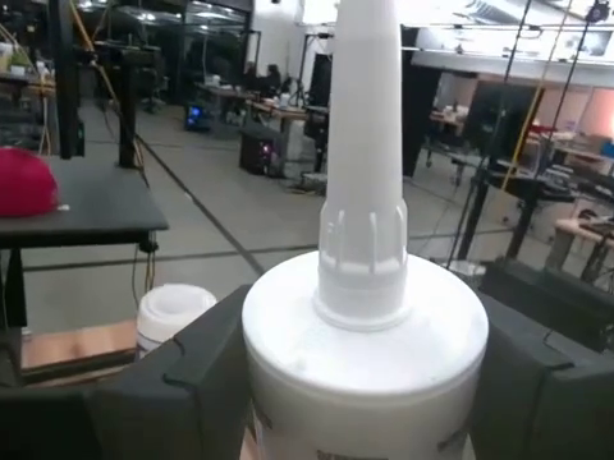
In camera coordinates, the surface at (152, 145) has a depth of 5.69 m.
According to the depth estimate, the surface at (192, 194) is 4.16 m from the camera.
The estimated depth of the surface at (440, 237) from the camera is 4.12 m.
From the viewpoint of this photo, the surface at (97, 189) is 1.11 m away.
